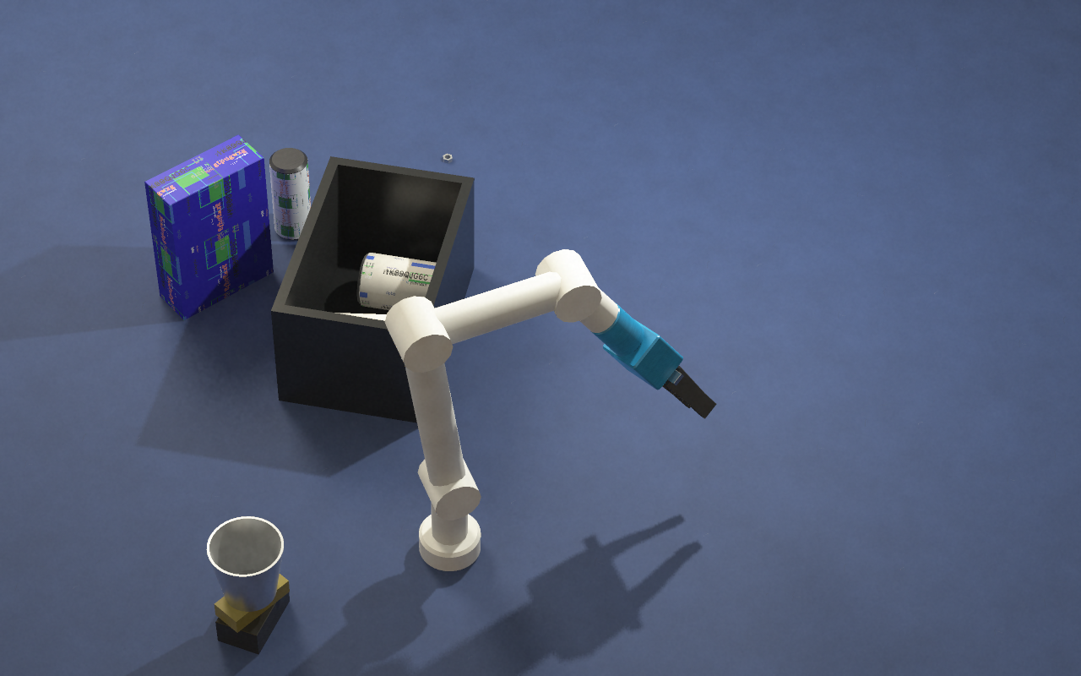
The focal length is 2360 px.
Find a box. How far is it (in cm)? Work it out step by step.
Pixel: (210, 226)
Edges: (152, 235), (268, 219)
Size in pixels = sqrt((268 - 152)**2 + (235 - 219)**2) = 117 px
Physical size ~ 16.3 cm
Distance from the camera = focal length * physical size / size in pixels = 2360 * 16.3 / 117 = 328.8 cm
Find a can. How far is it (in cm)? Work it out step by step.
Pixel: (392, 280)
Edges: (358, 278), (427, 288)
Size in pixels = sqrt((427 - 358)**2 + (288 - 278)**2) = 70 px
Physical size ~ 9.6 cm
Distance from the camera = focal length * physical size / size in pixels = 2360 * 9.6 / 70 = 323.7 cm
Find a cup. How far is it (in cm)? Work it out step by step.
Pixel: (247, 561)
Edges: (245, 516), (245, 611)
Size in pixels = 611 - 516 = 95 px
Physical size ~ 11.2 cm
Distance from the camera = focal length * physical size / size in pixels = 2360 * 11.2 / 95 = 278.2 cm
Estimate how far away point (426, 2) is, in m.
3.718
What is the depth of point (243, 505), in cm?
300.4
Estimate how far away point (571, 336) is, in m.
3.222
